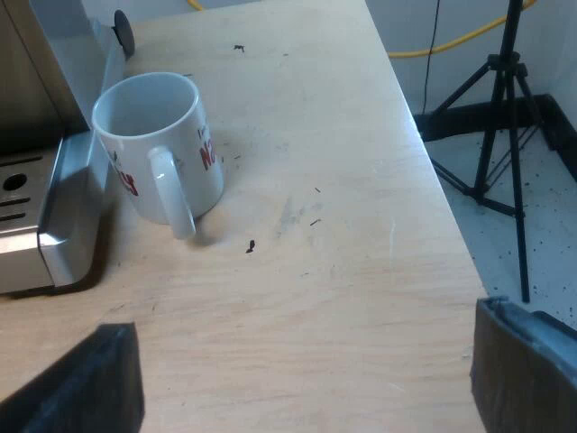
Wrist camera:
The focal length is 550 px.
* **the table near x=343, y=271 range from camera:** 41.4 cm
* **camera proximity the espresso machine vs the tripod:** the espresso machine
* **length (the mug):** 12.3 cm
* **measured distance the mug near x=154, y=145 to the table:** 16.6 cm
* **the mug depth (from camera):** 39.8 cm
